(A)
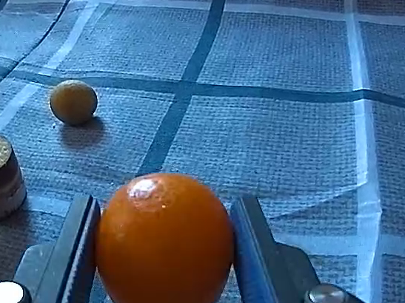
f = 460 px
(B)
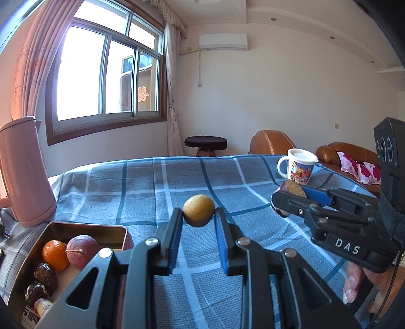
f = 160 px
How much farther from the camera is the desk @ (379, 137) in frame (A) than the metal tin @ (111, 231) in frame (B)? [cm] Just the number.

3.3

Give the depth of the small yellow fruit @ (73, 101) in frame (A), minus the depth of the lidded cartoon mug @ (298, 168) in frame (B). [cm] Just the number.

-11.6

